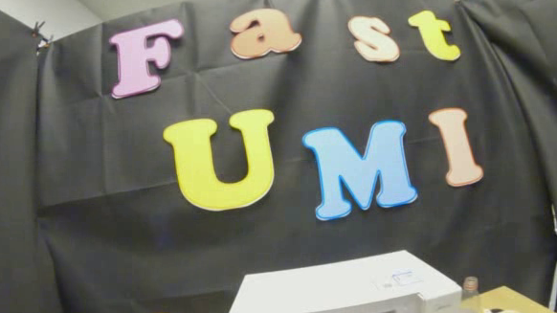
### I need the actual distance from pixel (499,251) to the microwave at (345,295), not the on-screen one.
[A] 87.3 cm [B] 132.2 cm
A

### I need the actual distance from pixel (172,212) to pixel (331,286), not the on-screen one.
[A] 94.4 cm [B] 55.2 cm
B

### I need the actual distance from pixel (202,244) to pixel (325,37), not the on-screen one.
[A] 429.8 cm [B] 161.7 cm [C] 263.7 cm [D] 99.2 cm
D

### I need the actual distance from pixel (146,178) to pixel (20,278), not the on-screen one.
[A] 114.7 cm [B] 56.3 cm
B

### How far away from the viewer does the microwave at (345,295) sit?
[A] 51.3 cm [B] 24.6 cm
A

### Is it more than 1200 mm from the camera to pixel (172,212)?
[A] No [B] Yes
A

